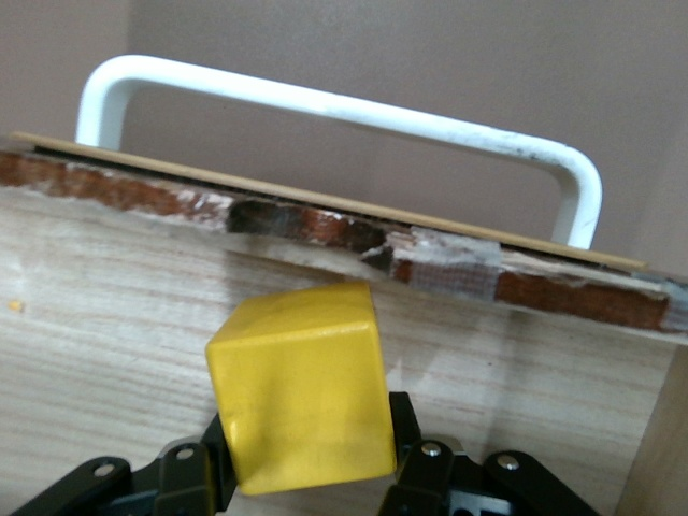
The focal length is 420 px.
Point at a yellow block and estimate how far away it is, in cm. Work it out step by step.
Location: (295, 359)
Opposite edges: (217, 403), (383, 376)
Span in pixels = √((383 − 217)² + (403 − 376)²) = 168 px
Physical span ≈ 4.8 cm
Depth = focal length × physical span / span in pixels = 420 × 4.8 / 168 = 12.0 cm
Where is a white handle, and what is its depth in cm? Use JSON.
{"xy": [120, 75], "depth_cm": 12.4}
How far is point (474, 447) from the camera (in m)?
0.178
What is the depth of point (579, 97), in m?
0.257
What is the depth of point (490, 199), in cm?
27.4
